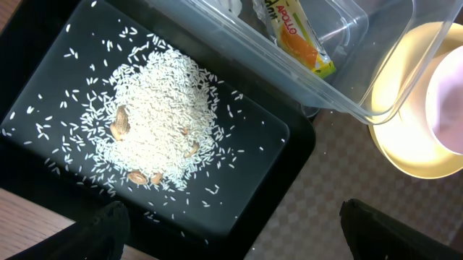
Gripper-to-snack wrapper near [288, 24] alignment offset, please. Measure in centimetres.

5.6 centimeters to the right, then 6.4 centimeters up

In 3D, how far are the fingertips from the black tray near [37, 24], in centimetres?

around 23.2 centimeters

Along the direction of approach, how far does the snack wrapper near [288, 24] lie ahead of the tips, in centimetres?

around 19.2 centimeters

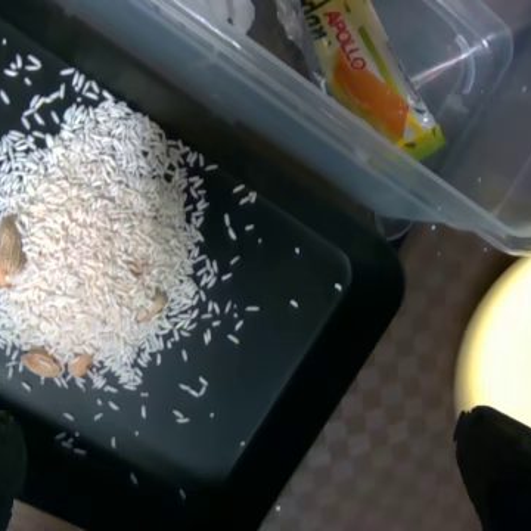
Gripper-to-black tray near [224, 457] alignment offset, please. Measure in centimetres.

0.6 centimeters to the left, then 14.1 centimeters down

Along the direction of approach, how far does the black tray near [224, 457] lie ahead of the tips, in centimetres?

around 12.2 centimeters

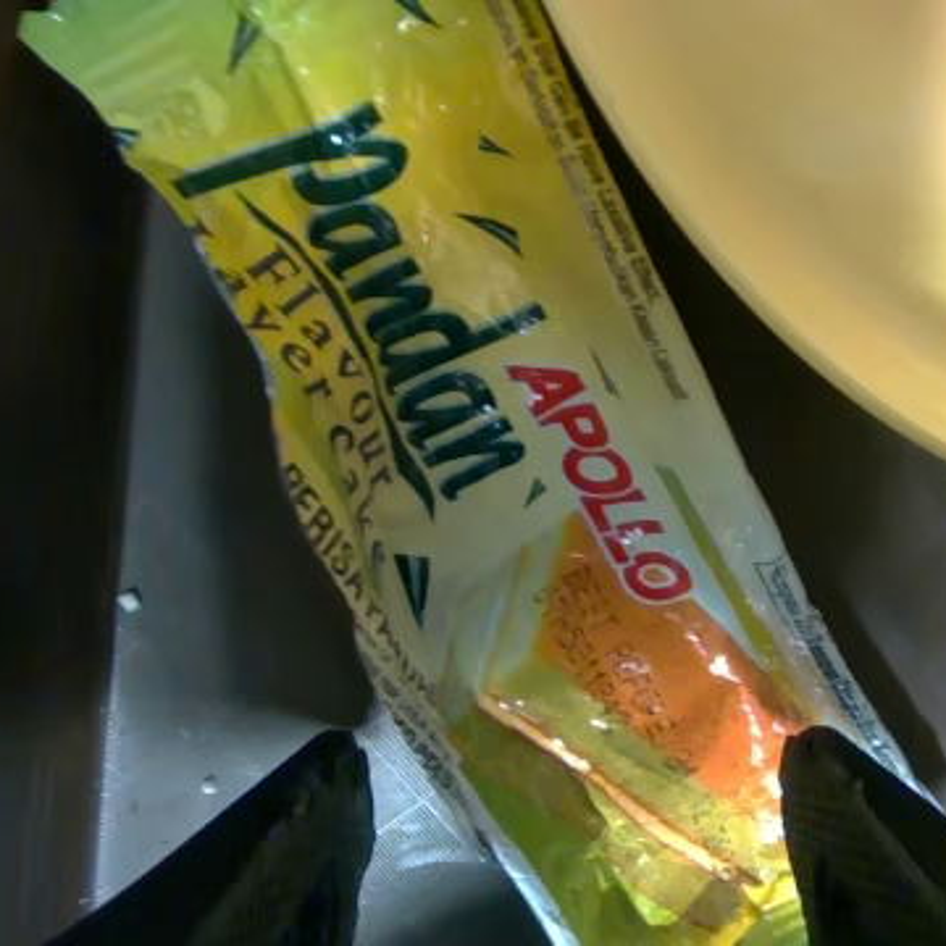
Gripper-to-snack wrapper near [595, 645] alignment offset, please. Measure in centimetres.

0.4 centimeters to the right, then 1.1 centimeters up

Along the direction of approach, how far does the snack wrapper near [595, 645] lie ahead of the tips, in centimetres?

around 1.0 centimeters

